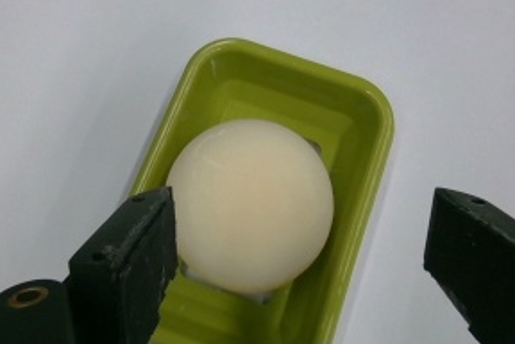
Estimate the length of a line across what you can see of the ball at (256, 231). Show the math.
Real size: about 6.7 cm
Edge pixels: (240, 120), (266, 294)
Apparent size = sqrt((266 - 240)^2 + (294 - 120)^2) = 176 px
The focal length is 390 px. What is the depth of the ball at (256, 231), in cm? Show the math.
Distance from the camera = focal length * real size / apparent size = 390 * 6.7 / 176 = 14.8 cm
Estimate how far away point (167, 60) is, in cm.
20.4
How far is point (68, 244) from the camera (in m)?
0.18
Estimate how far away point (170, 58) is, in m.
0.20
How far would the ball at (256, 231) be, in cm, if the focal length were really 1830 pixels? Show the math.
Distance from the camera = focal length * real size / apparent size = 1830 * 6.7 / 176 = 69.7 cm
